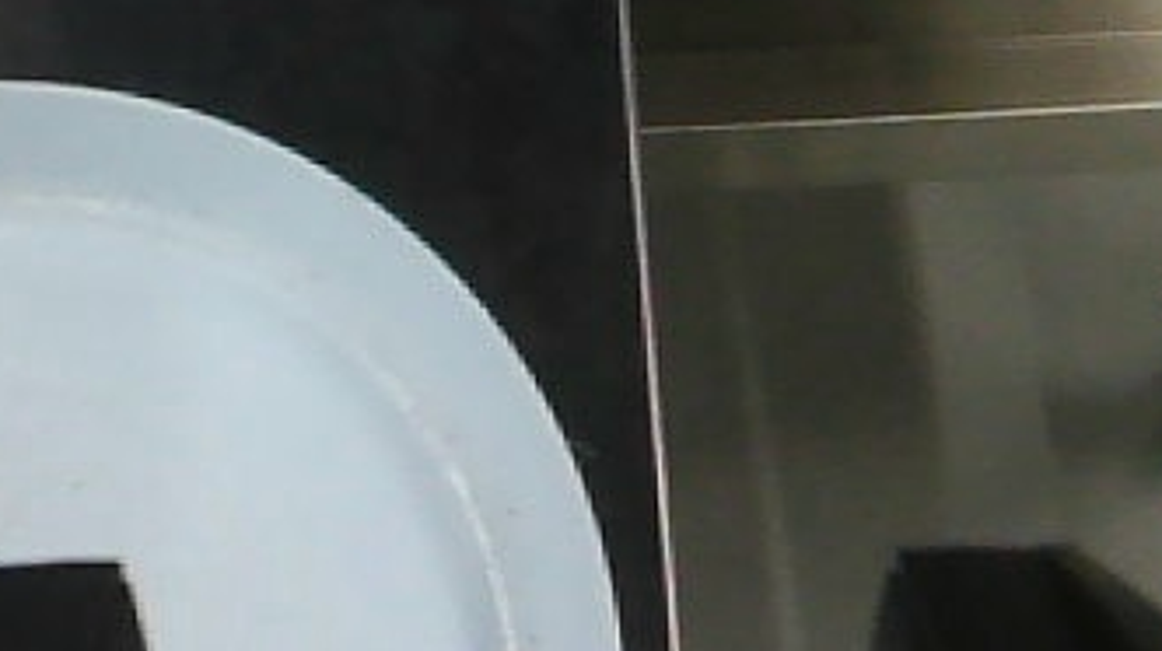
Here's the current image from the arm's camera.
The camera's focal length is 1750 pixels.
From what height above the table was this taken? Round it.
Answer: 24 cm
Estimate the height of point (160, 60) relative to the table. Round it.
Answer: 0 cm
